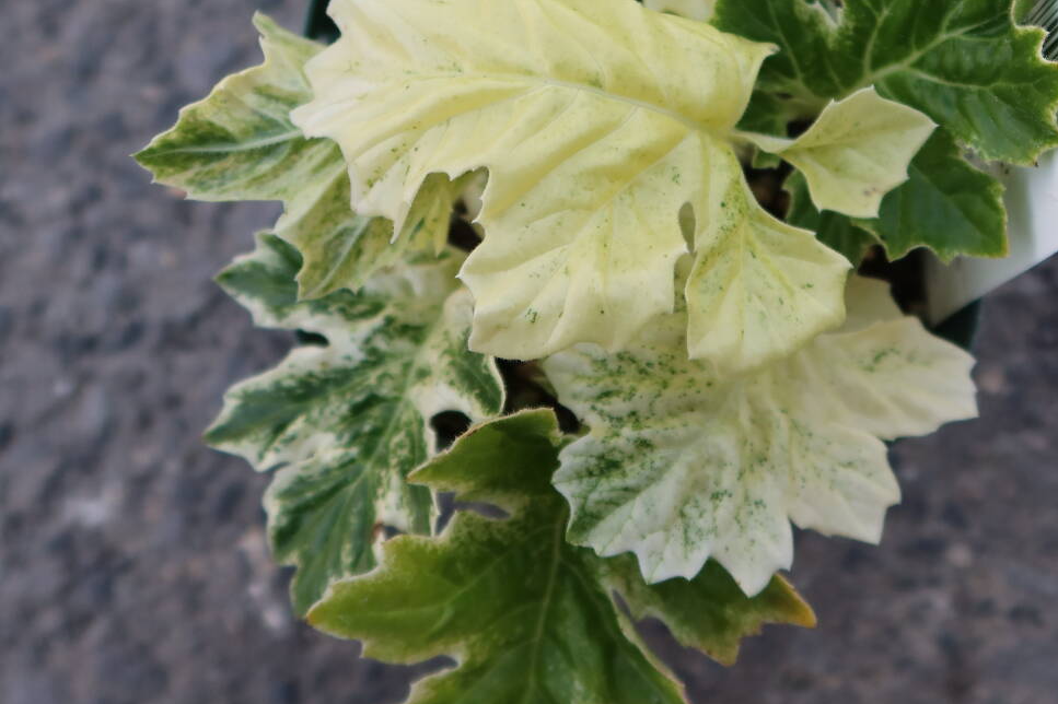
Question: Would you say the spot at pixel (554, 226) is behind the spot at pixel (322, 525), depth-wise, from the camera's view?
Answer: No

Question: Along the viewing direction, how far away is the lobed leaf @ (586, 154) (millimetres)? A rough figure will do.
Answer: Around 362 mm.

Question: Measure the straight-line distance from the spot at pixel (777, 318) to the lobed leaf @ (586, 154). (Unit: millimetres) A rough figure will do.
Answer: Roughly 44 mm.

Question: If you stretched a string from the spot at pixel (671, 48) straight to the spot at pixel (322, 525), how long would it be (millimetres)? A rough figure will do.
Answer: Just about 133 mm.

